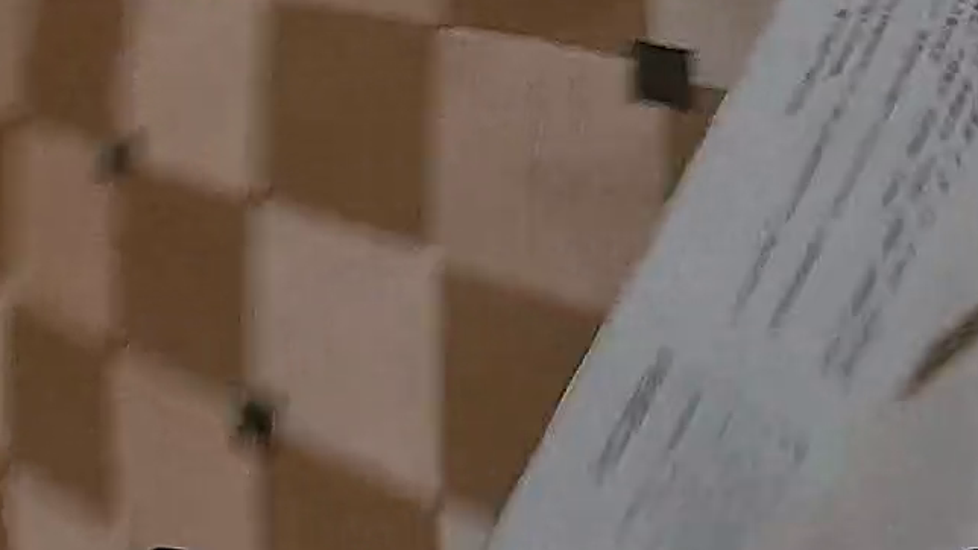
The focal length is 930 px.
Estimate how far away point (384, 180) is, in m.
0.203
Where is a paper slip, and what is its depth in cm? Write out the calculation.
Pixel: (763, 383)
Endpoints: (599, 334), (841, 463)
Size in pixels = √((841 − 599)² + (463 − 334)²) = 274 px
True size ≈ 5.3 cm
Distance = focal length × true size / size in pixels = 930 × 5.3 / 274 = 18.0 cm
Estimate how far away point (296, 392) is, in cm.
20.5
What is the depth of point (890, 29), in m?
0.170
